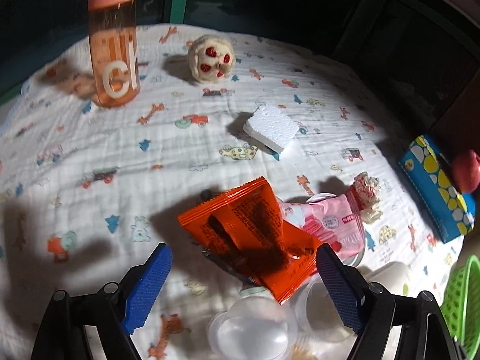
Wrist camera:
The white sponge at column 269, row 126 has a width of 6 cm.
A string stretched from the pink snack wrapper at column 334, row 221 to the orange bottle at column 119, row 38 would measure 34 cm.
